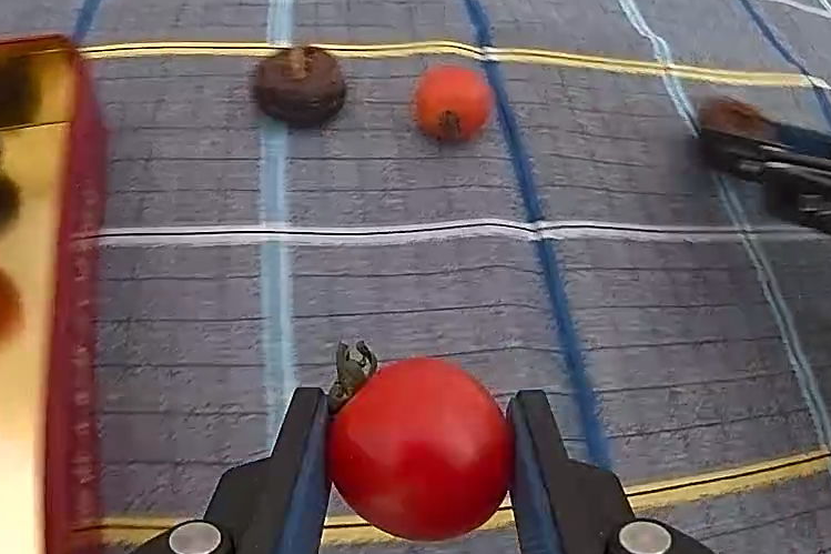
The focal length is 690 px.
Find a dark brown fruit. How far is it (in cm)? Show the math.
Position in the image: (300, 84)
Edges: (251, 86), (345, 86)
Size in the image = 345 − 251 = 94 px
Actual size ≈ 3.9 cm
Depth = focal length × actual size ÷ size in the image = 690 × 3.9 ÷ 94 = 28.6 cm
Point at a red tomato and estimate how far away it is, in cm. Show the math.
Position in the image: (423, 441)
Edges: (358, 391), (490, 516)
Size in the image = √((490 − 358)² + (516 − 391)²) = 182 px
Actual size ≈ 2.9 cm
Depth = focal length × actual size ÷ size in the image = 690 × 2.9 ÷ 182 = 11.0 cm
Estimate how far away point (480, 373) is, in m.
0.23
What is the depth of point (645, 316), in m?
0.25
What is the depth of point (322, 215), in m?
0.26
